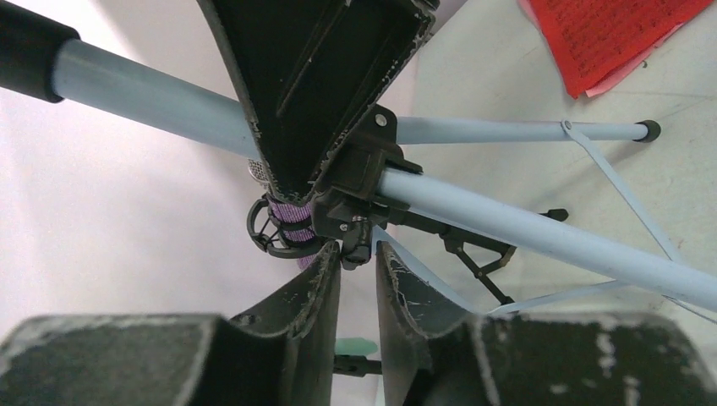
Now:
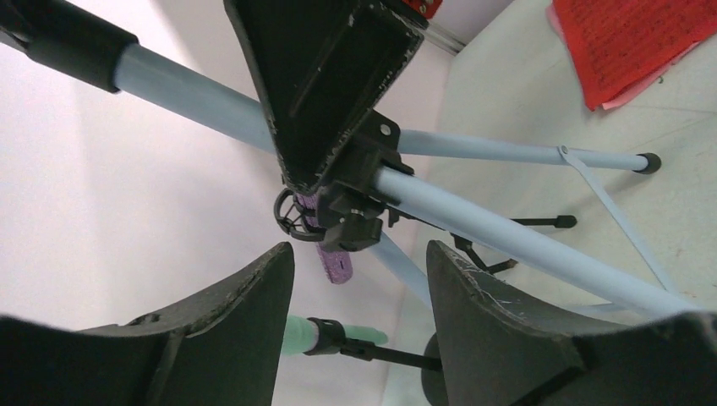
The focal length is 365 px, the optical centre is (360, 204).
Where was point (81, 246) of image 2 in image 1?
[23, 278]
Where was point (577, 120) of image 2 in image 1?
[559, 108]
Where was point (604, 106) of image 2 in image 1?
[587, 94]
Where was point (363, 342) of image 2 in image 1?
[354, 357]
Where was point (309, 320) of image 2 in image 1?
hidden
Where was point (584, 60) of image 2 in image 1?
[561, 46]
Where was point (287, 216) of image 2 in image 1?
[262, 232]
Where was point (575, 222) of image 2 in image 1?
[566, 215]
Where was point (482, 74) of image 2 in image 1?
[453, 64]
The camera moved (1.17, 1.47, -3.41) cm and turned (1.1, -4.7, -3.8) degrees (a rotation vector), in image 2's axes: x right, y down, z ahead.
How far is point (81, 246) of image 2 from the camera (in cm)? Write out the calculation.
In image 1: (23, 278)
Lens distortion: small
With the camera's turn undone = (23, 278) rotated by (-1.1, 4.7, 3.8) degrees = (70, 260)
Shift in y = 260 − 246 = 14 px
Pixels from centre = 260 − 204 = 56 px
Depth = (focal length × move down − pixels from centre × move ahead) / shift = (365 × 1.47 − 56 × (-3.41)) / 14 = (536.55 − (-190.96)) / 14 = 727.51 / 14 = 52.0 cm
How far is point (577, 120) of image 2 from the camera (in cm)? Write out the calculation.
In image 1: (559, 108)
Lens distortion: small
With the camera's turn undone = (559, 108) rotated by (-1.1, 4.7, 3.8) degrees = (605, 126)
Shift in x = 605 − 577 = 28 px
Pixels from centre = 605 − 360 = 245 px
Depth = (focal length × move right − pixels from centre × move ahead) / shift = (365 × 1.17 − 245 × (-3.41)) / 28 = (427.05 − (-835.45)) / 28 = 1262.5 / 28 = 45.1 cm
